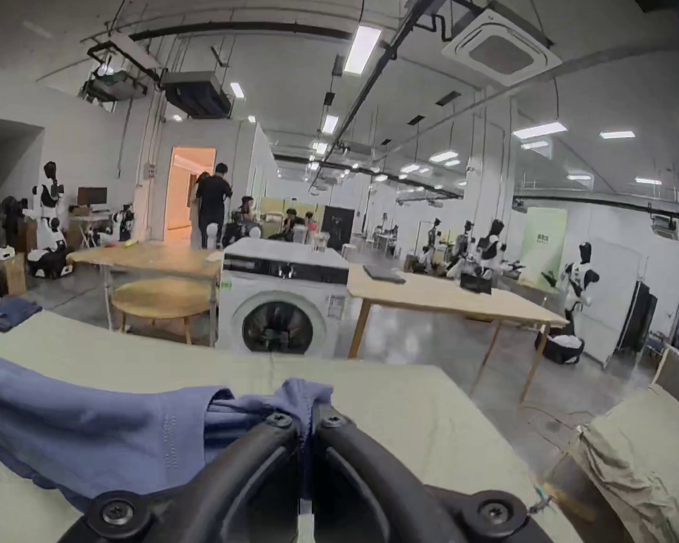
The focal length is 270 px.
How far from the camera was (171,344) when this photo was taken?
2.476 ft

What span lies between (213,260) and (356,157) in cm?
761.4

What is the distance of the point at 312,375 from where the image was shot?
2.500 feet

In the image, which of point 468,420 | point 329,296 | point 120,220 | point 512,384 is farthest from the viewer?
point 120,220

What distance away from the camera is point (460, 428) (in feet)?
2.02

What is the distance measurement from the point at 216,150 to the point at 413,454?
6.43m

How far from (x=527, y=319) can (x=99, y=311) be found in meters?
3.37

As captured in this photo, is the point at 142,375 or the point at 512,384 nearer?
the point at 142,375

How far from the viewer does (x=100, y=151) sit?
3.60 m

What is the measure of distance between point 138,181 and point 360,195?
6.03 m

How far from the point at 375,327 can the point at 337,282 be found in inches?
72.17

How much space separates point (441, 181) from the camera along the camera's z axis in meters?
7.98

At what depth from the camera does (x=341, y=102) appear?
7.51m

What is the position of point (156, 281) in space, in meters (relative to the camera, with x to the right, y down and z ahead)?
(-1.350, 0.060, 1.652)

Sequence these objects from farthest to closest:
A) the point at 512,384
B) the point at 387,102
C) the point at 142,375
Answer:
the point at 387,102 → the point at 512,384 → the point at 142,375

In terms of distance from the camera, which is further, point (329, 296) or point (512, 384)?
point (512, 384)

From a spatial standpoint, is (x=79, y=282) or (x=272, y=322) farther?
(x=79, y=282)

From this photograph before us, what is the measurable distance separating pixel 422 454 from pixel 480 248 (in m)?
3.95

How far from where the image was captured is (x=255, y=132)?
17.802 feet

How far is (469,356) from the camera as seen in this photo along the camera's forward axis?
98.22 inches

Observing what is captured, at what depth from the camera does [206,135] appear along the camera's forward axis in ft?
16.73

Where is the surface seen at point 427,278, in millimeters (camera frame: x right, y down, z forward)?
(665, 48, 1940)

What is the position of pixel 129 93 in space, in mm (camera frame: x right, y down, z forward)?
(-4123, -3854, 3460)
